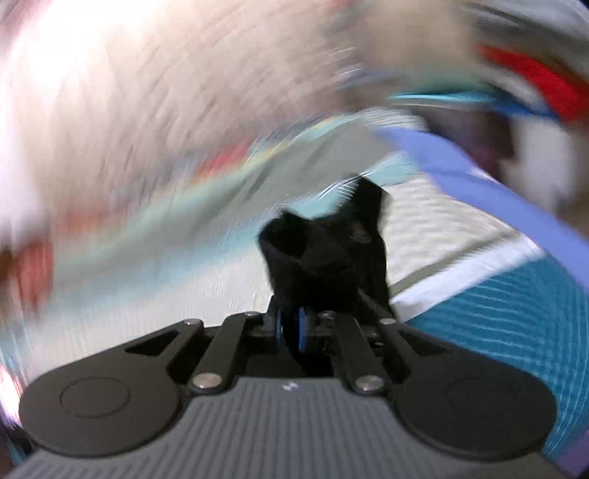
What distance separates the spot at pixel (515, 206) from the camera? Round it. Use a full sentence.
The z-distance from the camera to the spot at pixel (515, 206) is 32 cm.
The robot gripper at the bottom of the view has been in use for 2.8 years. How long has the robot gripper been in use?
2.8 years
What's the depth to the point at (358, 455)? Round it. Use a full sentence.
The estimated depth of the point at (358, 455) from the camera is 4 cm.
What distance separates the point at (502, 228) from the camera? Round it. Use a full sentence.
From the lens, the point at (502, 228) is about 31 cm away.
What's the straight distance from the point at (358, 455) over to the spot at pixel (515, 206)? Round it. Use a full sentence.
Between the point at (358, 455) and the spot at pixel (515, 206), the distance is 44 cm.
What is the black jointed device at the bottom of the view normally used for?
Gripping and picking things up
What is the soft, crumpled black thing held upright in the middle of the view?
It is a piece of black cloth.
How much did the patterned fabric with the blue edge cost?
I can't tell its price from the photo.
